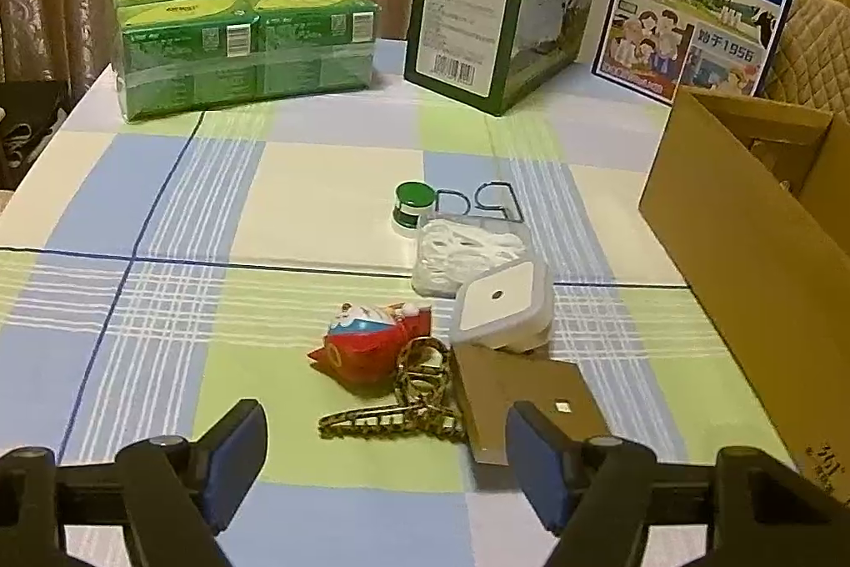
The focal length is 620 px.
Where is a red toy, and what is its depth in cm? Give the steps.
Location: (365, 338)
Endpoints: (339, 314), (398, 354)
Size in pixels = sqrt((398 - 339)**2 + (354 - 314)**2) = 71 px
Actual size ~ 4.0 cm
Distance from the camera = focal length * actual size / size in pixels = 620 * 4.0 / 71 = 34.9 cm
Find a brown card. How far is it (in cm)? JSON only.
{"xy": [490, 379], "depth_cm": 33.7}
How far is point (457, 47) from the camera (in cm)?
63.0
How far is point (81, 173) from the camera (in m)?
0.489
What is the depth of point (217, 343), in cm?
37.3
